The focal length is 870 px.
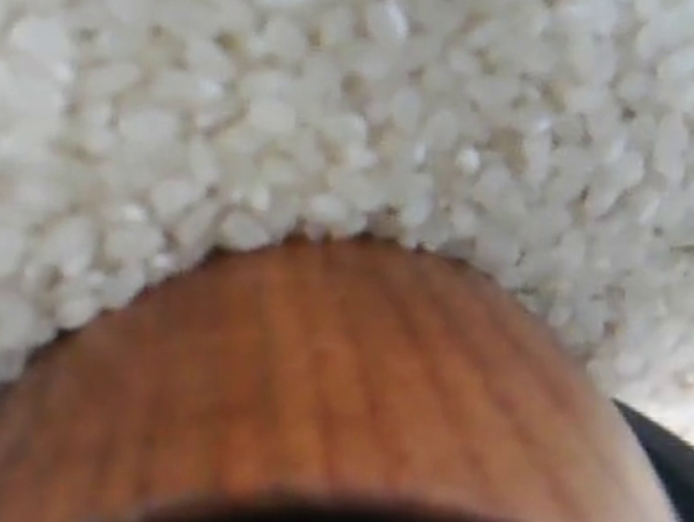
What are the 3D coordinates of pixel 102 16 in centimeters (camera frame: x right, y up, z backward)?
(-2.0, 2.0, -7.1)

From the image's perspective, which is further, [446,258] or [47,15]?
[446,258]

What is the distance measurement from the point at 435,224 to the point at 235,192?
0.022m

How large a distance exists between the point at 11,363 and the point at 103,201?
0.058ft

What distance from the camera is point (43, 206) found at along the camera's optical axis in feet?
0.247

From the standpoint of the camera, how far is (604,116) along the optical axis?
8.9 cm

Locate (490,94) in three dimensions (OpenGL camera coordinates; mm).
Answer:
(14, 16, -85)

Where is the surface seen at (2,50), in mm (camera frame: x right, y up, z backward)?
(-28, 17, -69)

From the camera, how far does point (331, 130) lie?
82 millimetres

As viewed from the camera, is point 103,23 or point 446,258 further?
point 446,258

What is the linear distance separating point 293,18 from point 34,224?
2.9cm

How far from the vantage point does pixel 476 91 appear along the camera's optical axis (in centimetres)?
8.4

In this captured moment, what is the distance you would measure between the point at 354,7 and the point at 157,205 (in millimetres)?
25

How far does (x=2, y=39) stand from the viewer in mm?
69

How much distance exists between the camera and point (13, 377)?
0.080m

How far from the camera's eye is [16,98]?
71 millimetres

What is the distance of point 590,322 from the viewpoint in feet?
0.339

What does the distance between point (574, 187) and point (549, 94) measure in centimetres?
1.1

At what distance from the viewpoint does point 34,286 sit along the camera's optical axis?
0.078m
